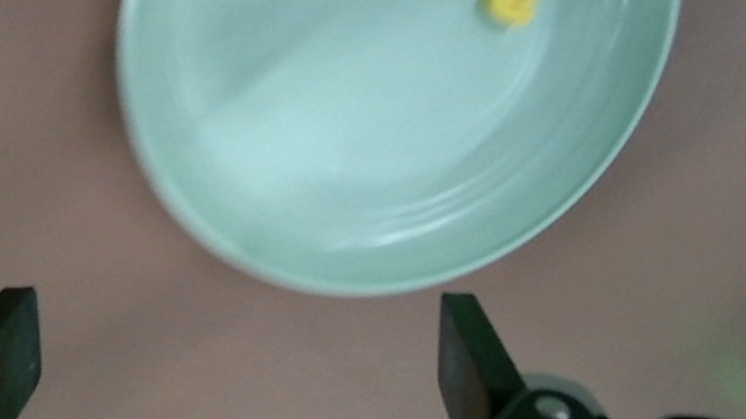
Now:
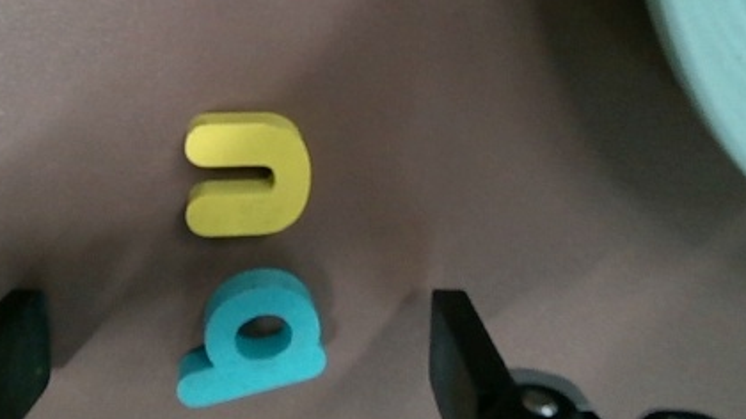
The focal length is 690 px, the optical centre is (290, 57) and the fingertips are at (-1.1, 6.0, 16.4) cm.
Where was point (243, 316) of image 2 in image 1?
out of view
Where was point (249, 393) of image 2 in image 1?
out of view
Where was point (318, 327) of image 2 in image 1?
out of view
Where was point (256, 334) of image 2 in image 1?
out of view
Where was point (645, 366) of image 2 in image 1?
[153, 314]
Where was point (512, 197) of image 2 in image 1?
[87, 219]
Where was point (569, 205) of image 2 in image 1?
[122, 226]
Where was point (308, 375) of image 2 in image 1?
out of view
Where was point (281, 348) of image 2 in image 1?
out of view
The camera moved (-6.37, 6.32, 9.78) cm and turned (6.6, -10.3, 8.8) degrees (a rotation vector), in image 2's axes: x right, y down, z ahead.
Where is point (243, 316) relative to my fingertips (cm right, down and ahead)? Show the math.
In image 1: out of view, so can't triangulate
Depth by eye: about 14.1 cm
Right of the camera = (x - centre x) * depth / focal length = (243 - 290) * 14.1 / 690 = -1.0 cm
Down from the camera = (y - centre y) * depth / focal length = (316 - 57) * 14.1 / 690 = 5.3 cm
From the fingertips = (right, down, depth) - fingertips = (-1.0, 5.3, 14.1) - (-1.1, 6.0, 16.4) = (0.1, -0.7, -2.3) cm
Would the fingertips close on that exact spot? yes
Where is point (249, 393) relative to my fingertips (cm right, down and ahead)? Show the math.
In image 1: out of view, so can't triangulate
Depth by eye: about 14.4 cm
Right of the camera = (x - centre x) * depth / focal length = (249 - 290) * 14.4 / 690 = -0.9 cm
Down from the camera = (y - centre y) * depth / focal length = (393 - 57) * 14.4 / 690 = 7.0 cm
From the fingertips = (right, down, depth) - fingertips = (-0.9, 7.0, 14.4) - (-1.1, 6.0, 16.4) = (0.2, 1.0, -2.0) cm
Would the fingertips close on that exact spot? yes
